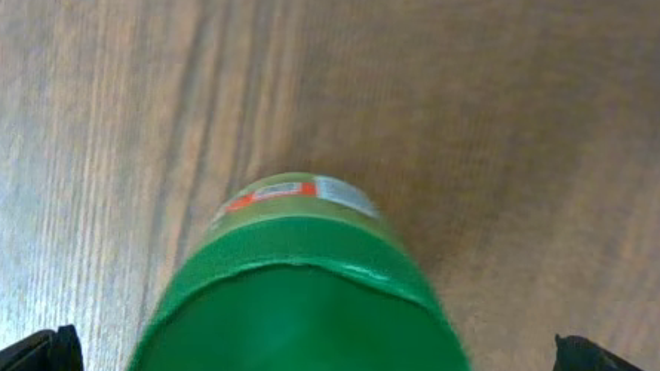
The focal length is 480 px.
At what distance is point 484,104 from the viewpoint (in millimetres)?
161

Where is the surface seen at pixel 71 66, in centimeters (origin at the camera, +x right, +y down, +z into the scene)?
(-8.3, -3.8, 15.0)

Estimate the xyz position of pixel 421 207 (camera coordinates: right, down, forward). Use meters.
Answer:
(0.031, 0.007, 0.167)

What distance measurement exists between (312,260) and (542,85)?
12.0 cm

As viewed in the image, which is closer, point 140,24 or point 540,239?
point 140,24

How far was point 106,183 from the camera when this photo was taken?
158 millimetres

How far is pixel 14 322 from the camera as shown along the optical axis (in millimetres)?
166

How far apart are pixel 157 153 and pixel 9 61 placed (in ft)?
0.180

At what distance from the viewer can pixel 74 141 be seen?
6.09 inches

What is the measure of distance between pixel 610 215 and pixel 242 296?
147 millimetres

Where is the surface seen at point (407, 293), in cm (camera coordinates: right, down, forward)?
(1.2, 1.7, 7.8)

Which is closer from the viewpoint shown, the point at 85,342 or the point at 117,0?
the point at 117,0

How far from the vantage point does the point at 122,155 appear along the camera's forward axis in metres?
0.156

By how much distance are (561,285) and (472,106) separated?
0.240ft

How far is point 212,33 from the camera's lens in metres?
0.151

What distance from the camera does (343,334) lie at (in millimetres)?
77

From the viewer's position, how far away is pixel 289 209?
0.336 ft

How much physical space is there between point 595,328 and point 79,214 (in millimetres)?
189

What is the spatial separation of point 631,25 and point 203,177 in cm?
14.7

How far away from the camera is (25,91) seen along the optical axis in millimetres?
150
